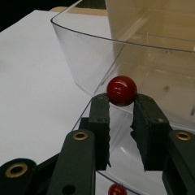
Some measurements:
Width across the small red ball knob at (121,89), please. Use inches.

~0.7 in

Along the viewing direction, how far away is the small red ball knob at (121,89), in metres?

~0.101 m

